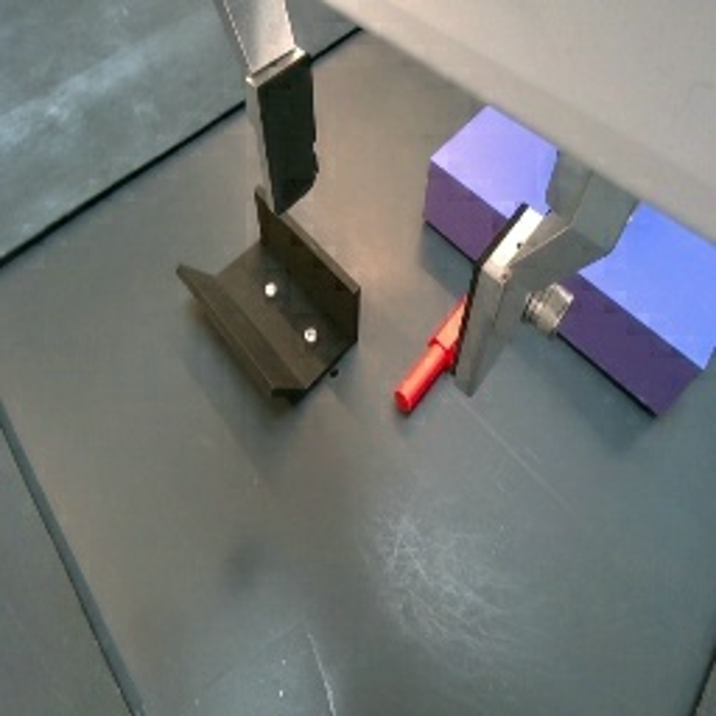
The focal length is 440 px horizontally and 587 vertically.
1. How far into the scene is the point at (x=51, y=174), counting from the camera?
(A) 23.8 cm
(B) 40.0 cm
B
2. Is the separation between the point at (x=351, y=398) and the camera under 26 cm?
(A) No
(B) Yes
A
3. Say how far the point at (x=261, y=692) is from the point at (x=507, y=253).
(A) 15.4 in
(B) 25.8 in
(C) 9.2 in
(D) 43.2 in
C
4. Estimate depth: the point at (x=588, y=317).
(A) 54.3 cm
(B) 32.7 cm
B
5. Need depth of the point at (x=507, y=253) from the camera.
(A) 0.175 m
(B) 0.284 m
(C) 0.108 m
C
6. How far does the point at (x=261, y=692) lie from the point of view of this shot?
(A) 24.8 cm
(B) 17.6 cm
A
